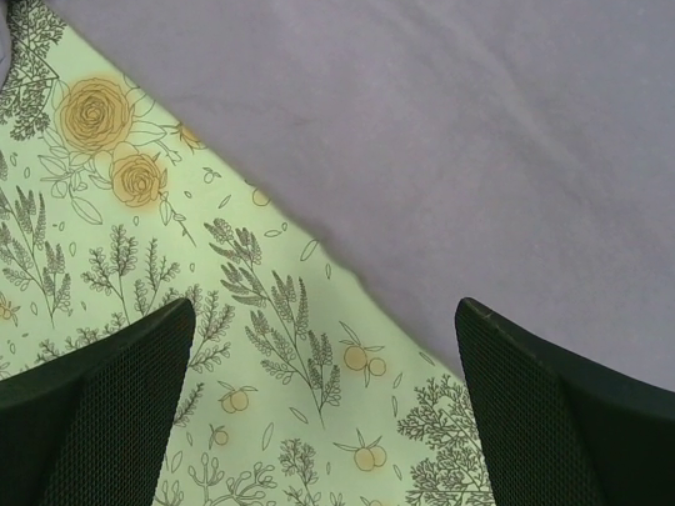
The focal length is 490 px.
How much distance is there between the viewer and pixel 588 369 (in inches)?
3.63

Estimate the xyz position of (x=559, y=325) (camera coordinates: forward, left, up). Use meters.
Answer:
(0.224, -0.100, -0.033)

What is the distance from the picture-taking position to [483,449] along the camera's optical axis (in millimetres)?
127

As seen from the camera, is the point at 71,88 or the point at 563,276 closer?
the point at 563,276

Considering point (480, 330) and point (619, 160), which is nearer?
point (480, 330)

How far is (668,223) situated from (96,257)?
27.1 centimetres

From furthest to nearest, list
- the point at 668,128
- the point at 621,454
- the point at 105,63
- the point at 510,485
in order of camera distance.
the point at 105,63 > the point at 668,128 > the point at 510,485 > the point at 621,454

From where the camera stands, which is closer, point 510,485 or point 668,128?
point 510,485

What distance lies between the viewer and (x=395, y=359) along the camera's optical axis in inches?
9.06

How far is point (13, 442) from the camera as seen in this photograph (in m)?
0.065

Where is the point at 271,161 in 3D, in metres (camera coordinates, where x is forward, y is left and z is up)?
(0.237, 0.032, 0.044)

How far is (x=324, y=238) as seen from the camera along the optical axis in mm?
234

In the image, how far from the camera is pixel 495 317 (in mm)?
126

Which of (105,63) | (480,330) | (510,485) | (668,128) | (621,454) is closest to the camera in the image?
(621,454)

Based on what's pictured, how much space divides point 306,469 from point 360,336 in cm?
6.8

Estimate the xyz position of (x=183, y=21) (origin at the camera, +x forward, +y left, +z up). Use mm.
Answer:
(242, 78, 116)

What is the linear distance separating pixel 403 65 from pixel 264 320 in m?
0.138

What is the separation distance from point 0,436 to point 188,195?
0.187m

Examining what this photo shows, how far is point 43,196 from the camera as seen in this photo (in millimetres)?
247

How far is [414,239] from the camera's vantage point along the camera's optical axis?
0.230 metres

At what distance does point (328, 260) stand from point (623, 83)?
0.517ft

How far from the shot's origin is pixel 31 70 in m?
0.249

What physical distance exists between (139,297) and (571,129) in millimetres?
221
